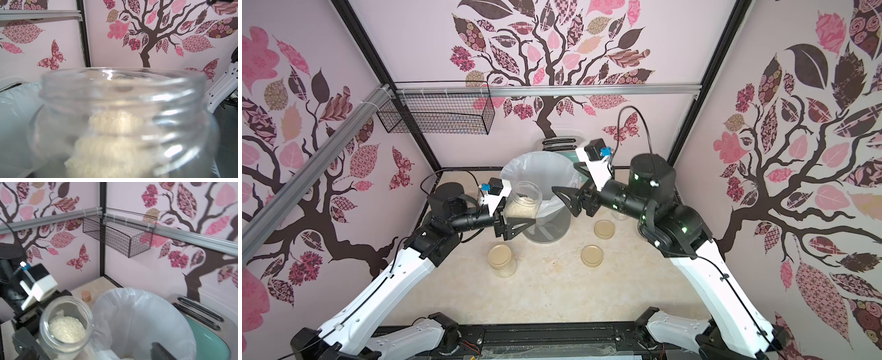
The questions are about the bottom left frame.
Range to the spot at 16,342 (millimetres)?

185

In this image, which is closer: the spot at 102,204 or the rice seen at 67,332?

rice seen at 67,332

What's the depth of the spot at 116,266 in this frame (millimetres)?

934

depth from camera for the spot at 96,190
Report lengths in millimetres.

754

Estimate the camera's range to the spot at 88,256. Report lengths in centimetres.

89.9

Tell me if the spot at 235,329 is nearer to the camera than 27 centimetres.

no

